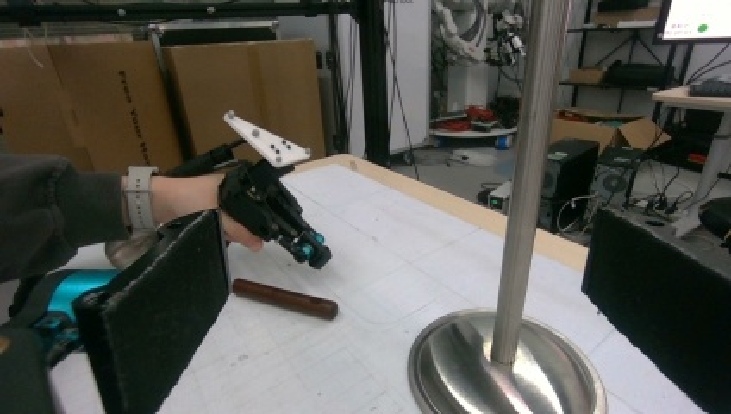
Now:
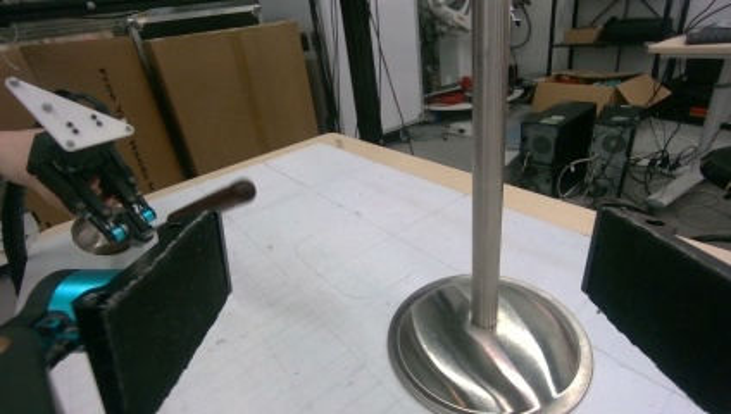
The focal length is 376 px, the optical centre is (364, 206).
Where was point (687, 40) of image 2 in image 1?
[689, 91]
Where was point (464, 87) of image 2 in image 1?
[470, 115]
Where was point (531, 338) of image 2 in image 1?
[545, 378]
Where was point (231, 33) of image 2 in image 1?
[249, 46]
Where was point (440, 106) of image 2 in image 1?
[445, 132]
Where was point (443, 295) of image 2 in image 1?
[457, 328]
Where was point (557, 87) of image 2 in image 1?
[561, 123]
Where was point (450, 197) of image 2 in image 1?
[465, 229]
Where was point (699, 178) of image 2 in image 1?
[695, 224]
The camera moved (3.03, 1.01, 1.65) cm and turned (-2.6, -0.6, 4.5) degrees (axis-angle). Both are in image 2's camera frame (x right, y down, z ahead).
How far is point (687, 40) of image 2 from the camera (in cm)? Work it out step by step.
In image 1: (689, 91)
Lens distortion: small
Without the rotation = (689, 91) rotated by (2.6, 0.6, -4.5) degrees = (690, 45)
Disparity in y = 45 − 40 = 5 px, too small to triangulate
Depth by eye ≈ 123.8 cm
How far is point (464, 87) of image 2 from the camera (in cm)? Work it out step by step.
In image 1: (470, 115)
Lens distortion: small
Without the rotation = (470, 115) rotated by (2.6, 0.6, -4.5) degrees = (467, 88)
Disparity in x = 467 − 464 = 3 px, too small to triangulate
Depth by eye ≈ 319.7 cm
